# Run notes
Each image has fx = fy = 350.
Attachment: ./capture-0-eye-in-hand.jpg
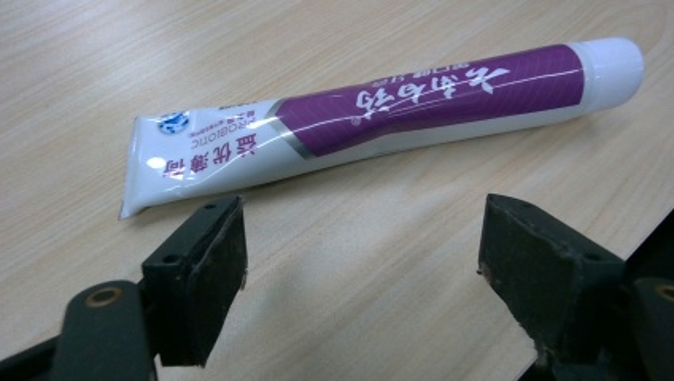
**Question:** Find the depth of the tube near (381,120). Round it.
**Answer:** 13cm from the camera.

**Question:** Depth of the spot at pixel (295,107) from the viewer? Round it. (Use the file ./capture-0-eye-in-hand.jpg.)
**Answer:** Approximately 13cm.

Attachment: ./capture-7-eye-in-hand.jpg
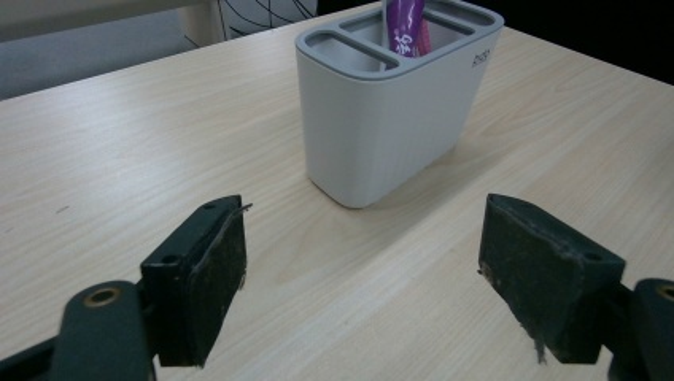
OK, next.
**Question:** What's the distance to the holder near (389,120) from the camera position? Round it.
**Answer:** 21cm, roughly.

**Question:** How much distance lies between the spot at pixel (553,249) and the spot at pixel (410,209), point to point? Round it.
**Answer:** 20cm or so.

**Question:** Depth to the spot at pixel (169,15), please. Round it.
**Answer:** I'd estimate 210cm.

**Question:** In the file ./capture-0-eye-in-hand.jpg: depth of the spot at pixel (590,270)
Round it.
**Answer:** Looks like 6cm.

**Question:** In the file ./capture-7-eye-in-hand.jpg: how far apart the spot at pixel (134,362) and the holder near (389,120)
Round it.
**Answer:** About 18cm apart.

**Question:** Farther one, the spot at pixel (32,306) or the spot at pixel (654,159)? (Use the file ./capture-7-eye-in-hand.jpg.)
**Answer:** I'd go with the spot at pixel (654,159).

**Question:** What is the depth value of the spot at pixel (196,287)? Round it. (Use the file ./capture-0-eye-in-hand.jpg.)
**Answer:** 7cm or so.

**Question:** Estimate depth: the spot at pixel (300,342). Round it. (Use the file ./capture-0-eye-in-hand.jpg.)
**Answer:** It's about 11cm away.

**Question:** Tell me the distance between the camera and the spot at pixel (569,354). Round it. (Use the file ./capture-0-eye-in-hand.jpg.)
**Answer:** The camera is 7cm from the spot at pixel (569,354).

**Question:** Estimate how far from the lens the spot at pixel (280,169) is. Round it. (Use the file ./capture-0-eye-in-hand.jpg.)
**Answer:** Approximately 13cm.

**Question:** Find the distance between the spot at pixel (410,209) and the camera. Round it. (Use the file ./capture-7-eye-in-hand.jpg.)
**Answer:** About 27cm from the camera.

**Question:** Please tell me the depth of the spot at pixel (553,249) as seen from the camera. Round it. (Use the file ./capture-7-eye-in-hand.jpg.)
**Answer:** 7cm from the camera.

